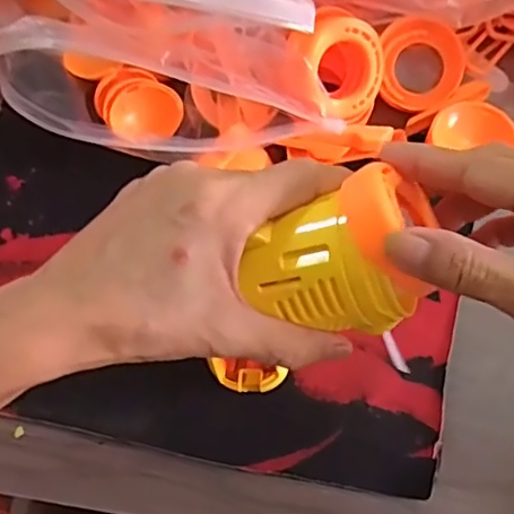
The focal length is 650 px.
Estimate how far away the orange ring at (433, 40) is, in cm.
42.8
